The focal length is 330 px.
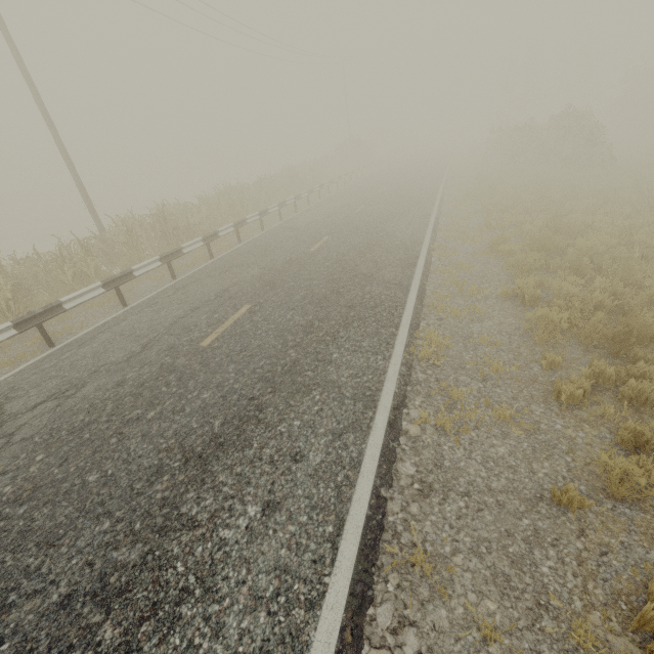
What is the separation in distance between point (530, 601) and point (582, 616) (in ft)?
1.17

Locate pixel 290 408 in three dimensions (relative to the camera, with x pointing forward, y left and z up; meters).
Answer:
(4.60, 0.52, -1.15)

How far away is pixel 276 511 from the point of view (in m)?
3.35

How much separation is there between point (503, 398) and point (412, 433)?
1481mm

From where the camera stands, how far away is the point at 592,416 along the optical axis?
165 inches

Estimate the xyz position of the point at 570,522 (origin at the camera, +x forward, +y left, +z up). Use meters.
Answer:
(3.16, -2.35, -1.88)

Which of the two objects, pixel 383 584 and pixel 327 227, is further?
pixel 327 227

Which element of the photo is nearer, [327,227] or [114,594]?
[114,594]

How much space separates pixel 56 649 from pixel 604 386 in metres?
6.59

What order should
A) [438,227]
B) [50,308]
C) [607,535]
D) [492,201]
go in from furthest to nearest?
[492,201], [438,227], [50,308], [607,535]

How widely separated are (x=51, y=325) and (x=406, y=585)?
1015 cm

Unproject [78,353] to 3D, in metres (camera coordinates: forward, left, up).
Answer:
(6.72, 5.11, -0.55)

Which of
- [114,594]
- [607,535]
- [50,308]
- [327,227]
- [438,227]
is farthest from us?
[327,227]

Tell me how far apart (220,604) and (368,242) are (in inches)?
405

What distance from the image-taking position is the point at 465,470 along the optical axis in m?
3.75

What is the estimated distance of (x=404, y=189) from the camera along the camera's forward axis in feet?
66.3

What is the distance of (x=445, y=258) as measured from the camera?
385 inches

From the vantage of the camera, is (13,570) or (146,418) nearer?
(13,570)

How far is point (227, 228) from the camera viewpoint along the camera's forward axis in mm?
12834

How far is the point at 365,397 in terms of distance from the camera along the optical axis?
4711mm

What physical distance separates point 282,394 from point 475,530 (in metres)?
2.86

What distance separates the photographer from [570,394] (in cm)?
436
